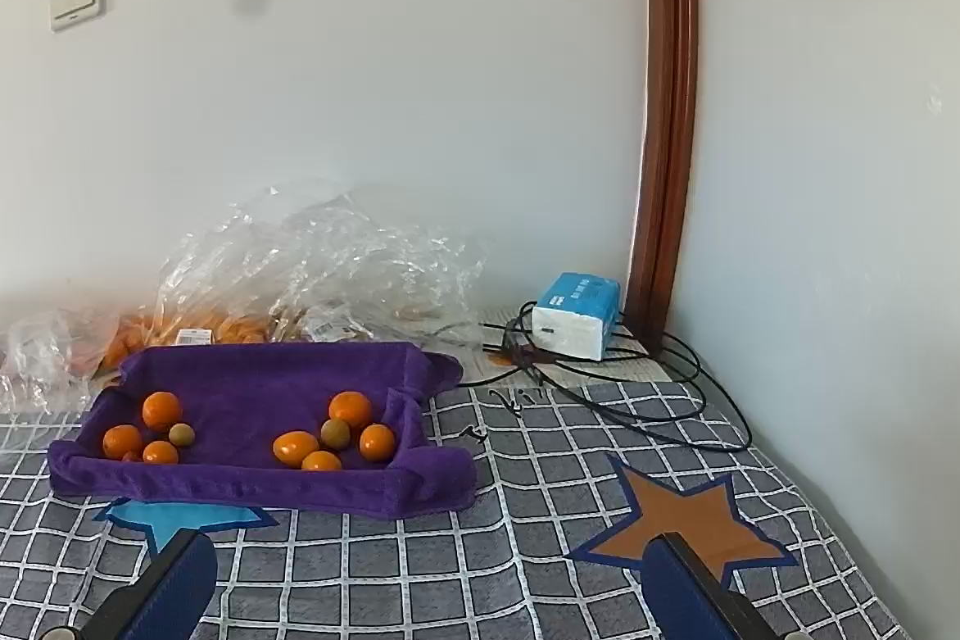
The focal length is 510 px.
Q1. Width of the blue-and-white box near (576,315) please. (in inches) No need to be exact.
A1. Around 4 inches

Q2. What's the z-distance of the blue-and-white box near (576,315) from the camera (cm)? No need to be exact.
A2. Around 57 centimeters

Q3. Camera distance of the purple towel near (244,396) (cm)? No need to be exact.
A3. Around 52 centimeters

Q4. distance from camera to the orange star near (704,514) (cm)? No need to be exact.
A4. Around 38 centimeters

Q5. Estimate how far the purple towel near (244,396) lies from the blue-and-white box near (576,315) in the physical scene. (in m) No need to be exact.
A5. Around 0.39 meters

